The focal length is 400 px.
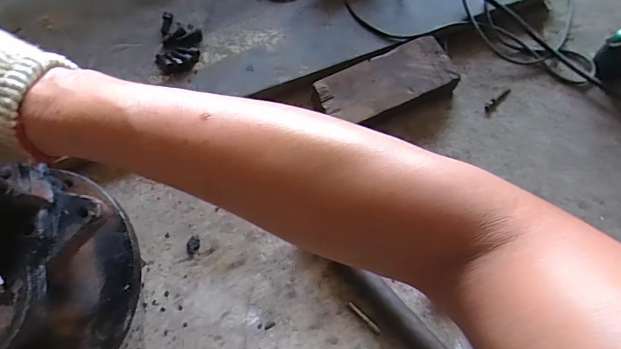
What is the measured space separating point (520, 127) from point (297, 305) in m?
0.434

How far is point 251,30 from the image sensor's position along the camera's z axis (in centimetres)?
68.5

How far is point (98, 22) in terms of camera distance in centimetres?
70.8

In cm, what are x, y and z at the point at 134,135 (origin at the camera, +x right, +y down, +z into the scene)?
(-9.1, -2.0, 20.6)

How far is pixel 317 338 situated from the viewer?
0.532 meters

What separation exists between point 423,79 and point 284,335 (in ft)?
1.398

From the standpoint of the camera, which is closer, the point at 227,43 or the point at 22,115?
the point at 22,115

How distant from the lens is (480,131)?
0.624m

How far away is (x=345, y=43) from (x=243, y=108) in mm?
490

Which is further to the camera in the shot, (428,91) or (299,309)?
(428,91)

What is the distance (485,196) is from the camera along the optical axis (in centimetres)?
19.3

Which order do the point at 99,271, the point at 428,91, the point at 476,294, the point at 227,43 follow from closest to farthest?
1. the point at 476,294
2. the point at 99,271
3. the point at 428,91
4. the point at 227,43

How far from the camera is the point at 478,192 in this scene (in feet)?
0.638

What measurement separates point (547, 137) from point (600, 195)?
11.1cm

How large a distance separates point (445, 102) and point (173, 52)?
452 mm

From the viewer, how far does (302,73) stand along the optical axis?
646mm

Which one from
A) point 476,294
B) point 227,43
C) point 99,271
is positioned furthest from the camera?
point 227,43

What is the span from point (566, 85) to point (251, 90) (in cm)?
51.4

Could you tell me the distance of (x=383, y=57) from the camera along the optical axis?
629 millimetres

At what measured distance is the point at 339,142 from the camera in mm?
203

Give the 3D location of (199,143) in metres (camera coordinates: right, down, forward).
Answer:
(-0.058, -0.016, 0.207)

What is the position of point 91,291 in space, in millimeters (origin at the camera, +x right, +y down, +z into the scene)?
(-254, 135, 462)
